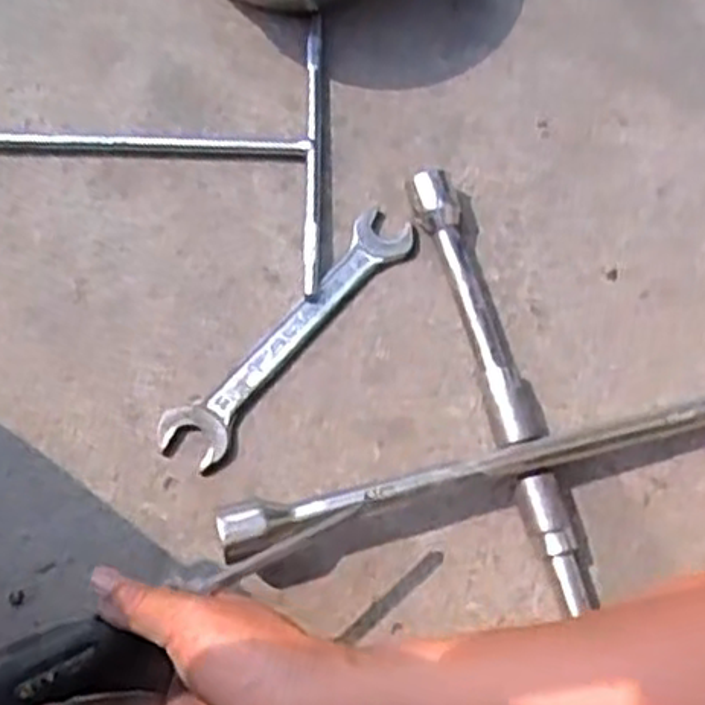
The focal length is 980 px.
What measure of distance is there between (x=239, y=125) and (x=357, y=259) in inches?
4.32

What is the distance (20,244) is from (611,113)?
36.0 cm

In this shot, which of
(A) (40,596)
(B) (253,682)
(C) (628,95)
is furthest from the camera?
(C) (628,95)

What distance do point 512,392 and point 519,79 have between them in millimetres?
203

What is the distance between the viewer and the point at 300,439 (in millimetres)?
535

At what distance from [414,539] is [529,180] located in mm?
227

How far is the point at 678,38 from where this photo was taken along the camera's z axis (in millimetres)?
629

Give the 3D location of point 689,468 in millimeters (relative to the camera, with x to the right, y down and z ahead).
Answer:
(184, 63, 551)

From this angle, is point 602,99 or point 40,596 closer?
point 40,596

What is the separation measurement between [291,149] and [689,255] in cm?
24.3

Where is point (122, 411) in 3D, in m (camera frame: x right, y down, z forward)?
(-0.125, 0.032, 0.529)

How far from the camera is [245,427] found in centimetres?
53.3

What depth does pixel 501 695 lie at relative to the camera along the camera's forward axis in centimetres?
33.2

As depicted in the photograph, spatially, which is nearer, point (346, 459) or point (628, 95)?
point (346, 459)

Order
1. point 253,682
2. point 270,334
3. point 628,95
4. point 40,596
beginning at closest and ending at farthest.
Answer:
point 253,682 < point 40,596 < point 270,334 < point 628,95

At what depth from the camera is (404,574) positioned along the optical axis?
523mm

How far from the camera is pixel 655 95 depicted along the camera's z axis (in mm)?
607

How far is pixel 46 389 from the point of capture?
1.739 feet

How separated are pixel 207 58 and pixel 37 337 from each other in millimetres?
197

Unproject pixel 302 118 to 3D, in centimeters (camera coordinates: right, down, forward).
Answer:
(-3.0, -14.1, 58.8)

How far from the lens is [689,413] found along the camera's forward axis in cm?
53.4

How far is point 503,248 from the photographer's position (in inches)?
22.76

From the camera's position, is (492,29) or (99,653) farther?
(492,29)
